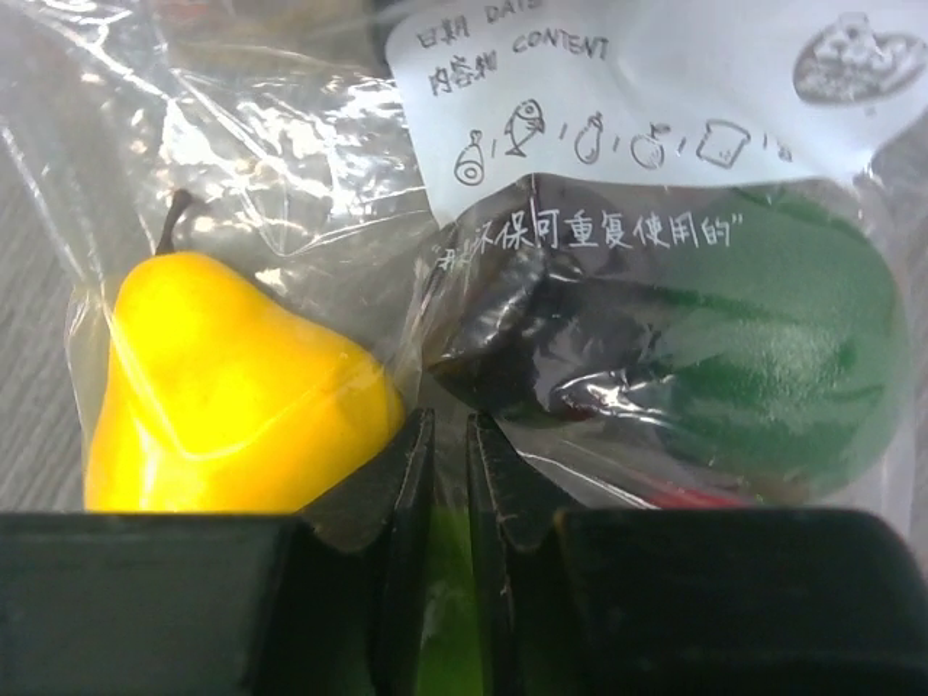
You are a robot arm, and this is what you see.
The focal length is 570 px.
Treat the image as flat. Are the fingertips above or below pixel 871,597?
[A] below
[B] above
[B] above
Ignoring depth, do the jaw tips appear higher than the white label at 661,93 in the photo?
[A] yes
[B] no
[B] no
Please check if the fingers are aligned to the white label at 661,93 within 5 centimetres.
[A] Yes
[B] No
[B] No
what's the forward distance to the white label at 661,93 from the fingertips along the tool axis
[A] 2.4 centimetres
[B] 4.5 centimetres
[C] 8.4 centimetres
[B] 4.5 centimetres
